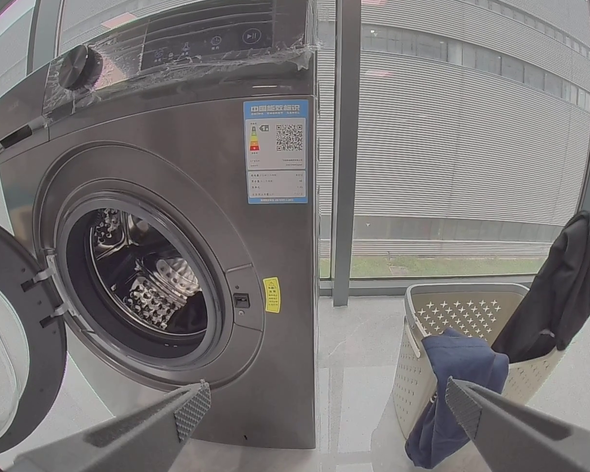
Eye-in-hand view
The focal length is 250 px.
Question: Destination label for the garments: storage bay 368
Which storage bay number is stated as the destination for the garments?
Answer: Storage bay 368

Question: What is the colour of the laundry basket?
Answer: Cream

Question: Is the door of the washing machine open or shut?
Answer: Open

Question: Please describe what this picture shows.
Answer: A dark grey front-loading washing machine with its door open stands by a window, beside a cream basket with dark garments draped over its rim.

Question: Who's farther from the camera here, the grey washing machine at (177, 208) or the drum at (150, 281)? Use a full sentence.
Answer: Of the grey washing machine at (177, 208) and the drum at (150, 281), the more remote from the camera is the drum.

Question: Straight-line distance, the drum at (150, 281) to the dark blue garment at (467, 358)? Use a full sentence.
Answer: The straight-line distance between the drum at (150, 281) and the dark blue garment at (467, 358) is 78.1cm.

